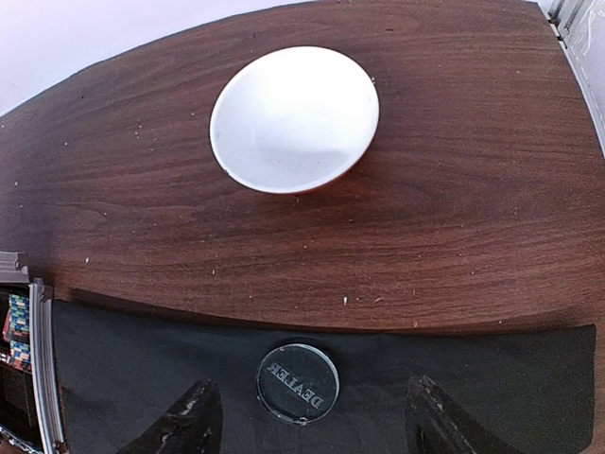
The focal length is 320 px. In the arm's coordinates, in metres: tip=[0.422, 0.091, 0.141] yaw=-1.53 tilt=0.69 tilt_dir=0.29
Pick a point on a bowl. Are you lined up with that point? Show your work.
Bowl: pixel (295, 117)
Spot straight below the gripper: (347, 348)
Offset right in the picture ≈ -0.032 m
Offset up in the picture ≈ 0.173 m
Picture right, in the arm's axes = (cos(yaw), sin(yaw)) = (cos(-1.53), sin(-1.53)) = (0.041, -0.999)
Picture up, in the arm's axes = (-sin(yaw), cos(yaw)) = (0.999, 0.041)
Move = offset right × picture right + offset up × picture up = -0.032 × (0.041, -0.999) + 0.173 × (0.999, 0.041) = (0.172, 0.039) m
New position = tip + move = (0.422, 0.091) + (0.172, 0.039) = (0.594, 0.130) m
Length of the move = √(0.172² + 0.039²) = 0.176 m
Lined up (within 0.02 m)? 0.176 ≥ 0.02, so no
